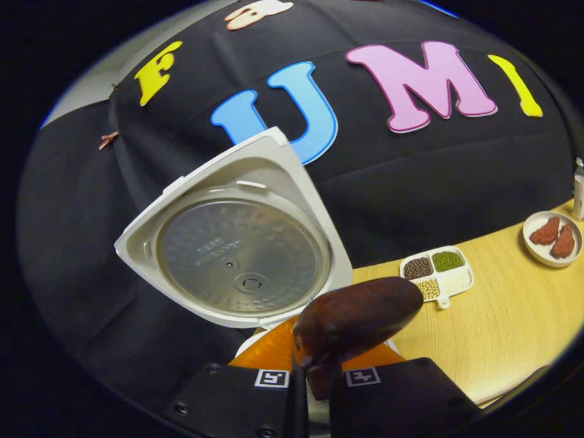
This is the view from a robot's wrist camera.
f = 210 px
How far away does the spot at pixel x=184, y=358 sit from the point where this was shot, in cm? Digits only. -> 71
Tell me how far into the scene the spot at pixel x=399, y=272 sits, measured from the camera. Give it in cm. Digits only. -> 42
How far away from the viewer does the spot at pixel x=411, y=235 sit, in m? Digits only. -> 0.51
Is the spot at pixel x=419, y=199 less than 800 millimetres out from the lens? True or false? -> True
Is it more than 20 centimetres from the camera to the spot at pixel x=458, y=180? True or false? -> True
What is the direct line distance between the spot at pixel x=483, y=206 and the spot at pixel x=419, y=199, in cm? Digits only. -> 23
